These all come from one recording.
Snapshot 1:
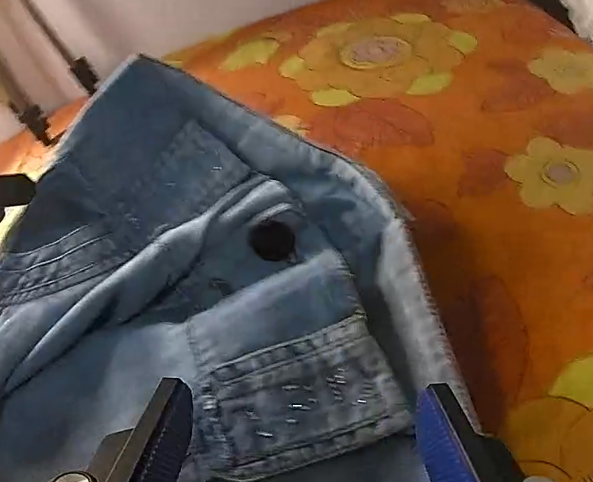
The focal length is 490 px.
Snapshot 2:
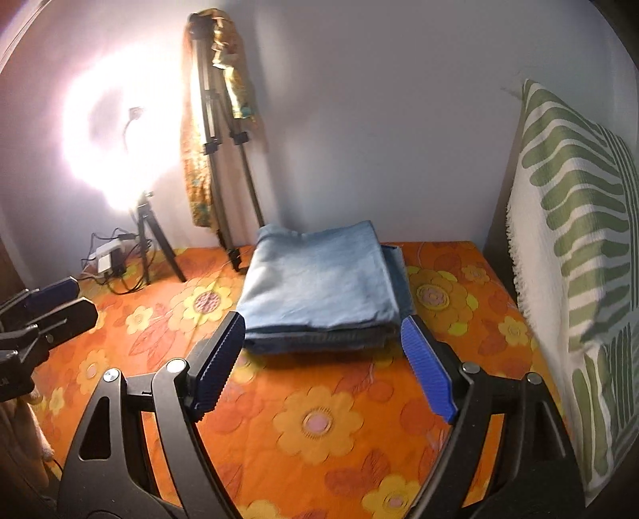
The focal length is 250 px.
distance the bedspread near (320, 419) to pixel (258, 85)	51.7 centimeters
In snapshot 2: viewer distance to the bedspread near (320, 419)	24.2 centimeters
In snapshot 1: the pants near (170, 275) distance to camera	24.8 centimeters
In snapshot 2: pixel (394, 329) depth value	29.9 centimeters
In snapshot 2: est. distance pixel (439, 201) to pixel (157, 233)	59.2 centimeters
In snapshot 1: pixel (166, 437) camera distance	9.5 centimeters
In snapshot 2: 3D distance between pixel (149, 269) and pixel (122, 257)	11.1 centimeters
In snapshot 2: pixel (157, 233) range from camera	42.0 centimeters
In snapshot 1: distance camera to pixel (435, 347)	19.9 centimeters
